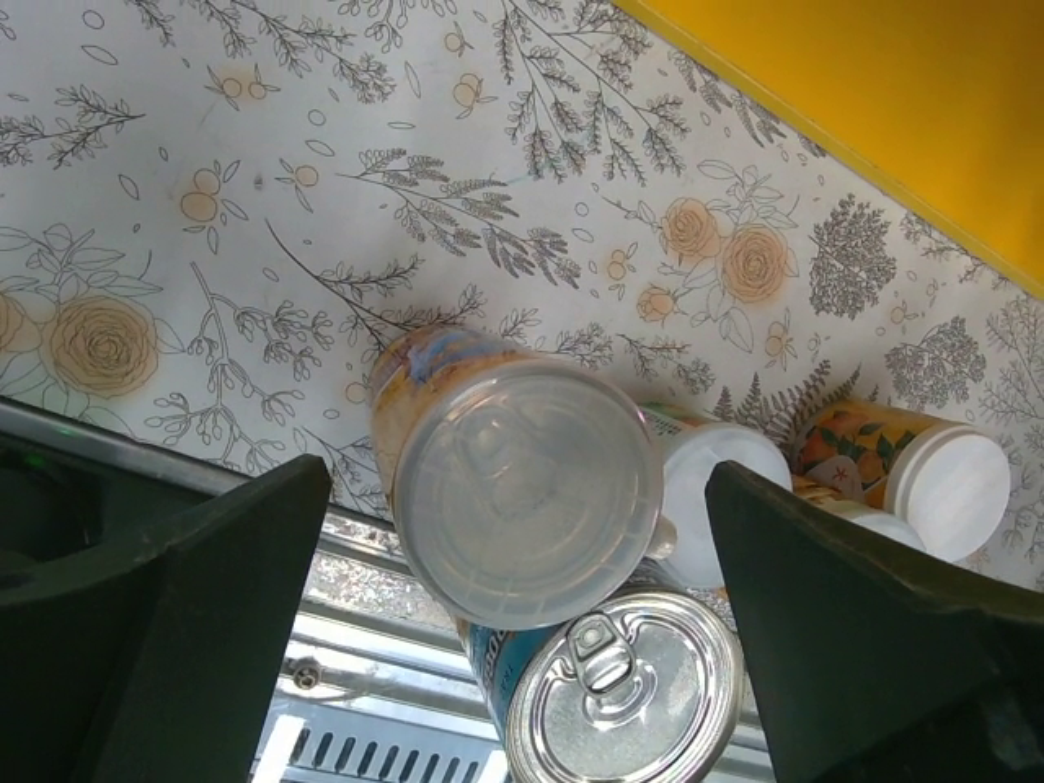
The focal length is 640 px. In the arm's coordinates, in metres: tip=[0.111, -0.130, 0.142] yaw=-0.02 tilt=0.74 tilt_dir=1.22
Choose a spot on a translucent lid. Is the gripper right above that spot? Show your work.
Translucent lid: at (530, 477)
Where the gripper would land: (509, 479)
Offset right in the picture ~ 0.005 m
Offset up in the picture ~ 0.000 m
Picture right, in the arm's axes = (cos(yaw), sin(yaw)) = (cos(-0.02), sin(-0.02)) = (1.000, -0.020)
Picture up, in the arm's axes = (-sin(yaw), cos(yaw)) = (0.020, 1.000)
Move = offset right * picture right + offset up * picture up = 0.005 * (1.000, -0.020) + 0.000 * (0.020, 1.000) = (0.005, 0.000) m
New position = tip + move = (0.111, -0.130) + (0.005, 0.000) = (0.116, -0.130) m
Distance to move = sqrt(0.005**2 + 0.000**2) = 0.005 m
Lined up (within 0.02 m)? 0.005 < 0.02, so yes
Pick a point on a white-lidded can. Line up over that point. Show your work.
White-lidded can: at (694, 441)
Where the gripper would land: (509, 479)
Offset right in the picture ~ 0.094 m
Offset up in the picture ~ -0.015 m, after correcting for the viewing angle (in raw pixels, the point is above the landing spot)
Picture right, in the arm's axes = (cos(yaw), sin(yaw)) = (cos(-0.02), sin(-0.02)) = (1.000, -0.020)
Picture up, in the arm's axes = (-sin(yaw), cos(yaw)) = (0.020, 1.000)
Move = offset right * picture right + offset up * picture up = 0.094 * (1.000, -0.020) + (-0.015) * (0.020, 1.000) = (0.094, -0.017) m
New position = tip + move = (0.111, -0.130) + (0.094, -0.017) = (0.205, -0.147) m
Distance to move = sqrt(0.094**2 + (-0.017)**2) = 0.096 m
Lined up before moving (within 0.02 m)? 0.096 >= 0.02, so no
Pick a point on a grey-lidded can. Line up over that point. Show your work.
Grey-lidded can: at (625, 694)
Where the gripper would land: (509, 479)
Offset right in the picture ~ 0.049 m
Offset up in the picture ~ -0.087 m
Picture right, in the arm's axes = (cos(yaw), sin(yaw)) = (cos(-0.02), sin(-0.02)) = (1.000, -0.020)
Picture up, in the arm's axes = (-sin(yaw), cos(yaw)) = (0.020, 1.000)
Move = offset right * picture right + offset up * picture up = 0.049 * (1.000, -0.020) + (-0.087) * (0.020, 1.000) = (0.047, -0.088) m
New position = tip + move = (0.111, -0.130) + (0.047, -0.088) = (0.158, -0.218) m
Distance to move = sqrt(0.047**2 + (-0.088)**2) = 0.100 m
Lined up before moving (within 0.02 m)? 0.100 >= 0.02, so no
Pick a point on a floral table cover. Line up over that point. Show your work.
Floral table cover: at (252, 188)
Where the gripper would land: (509, 479)
Offset right in the picture ~ -0.066 m
Offset up in the picture ~ 0.081 m
Picture right, in the arm's axes = (cos(yaw), sin(yaw)) = (cos(-0.02), sin(-0.02)) = (1.000, -0.020)
Picture up, in the arm's axes = (-sin(yaw), cos(yaw)) = (0.020, 1.000)
Move = offset right * picture right + offset up * picture up = -0.066 * (1.000, -0.020) + 0.081 * (0.020, 1.000) = (-0.064, 0.082) m
New position = tip + move = (0.111, -0.130) + (-0.064, 0.082) = (0.047, -0.048) m
Distance to move = sqrt((-0.064)**2 + 0.082**2) = 0.104 m
Lined up before moving (within 0.02 m)? 0.104 >= 0.02, so no
